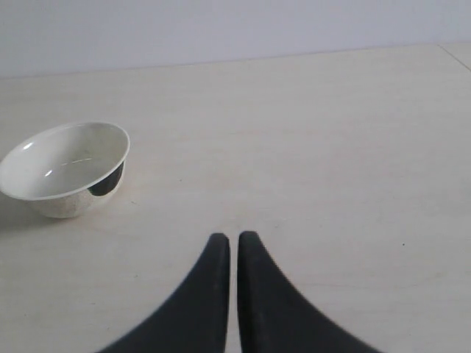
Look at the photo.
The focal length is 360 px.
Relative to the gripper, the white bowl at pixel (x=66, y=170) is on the left.
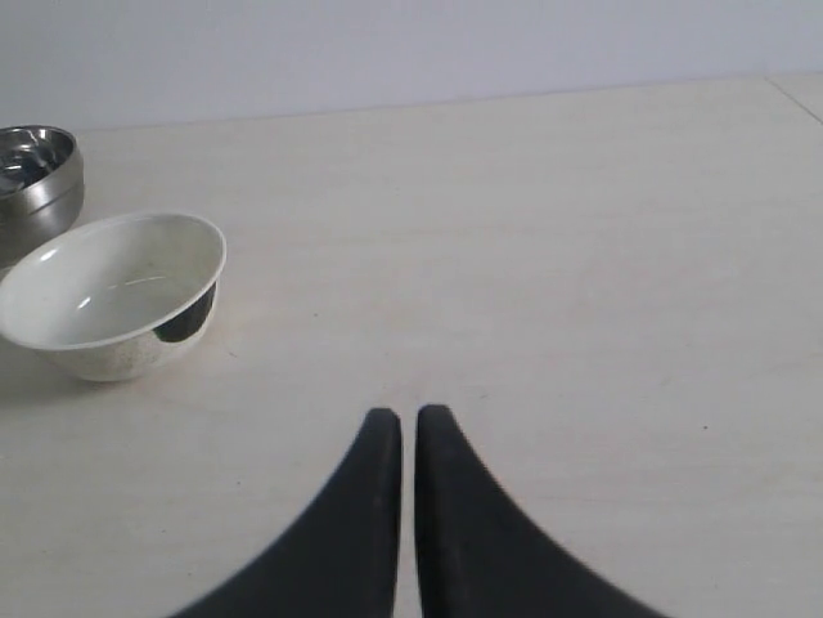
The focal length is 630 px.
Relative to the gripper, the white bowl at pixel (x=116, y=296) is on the left.
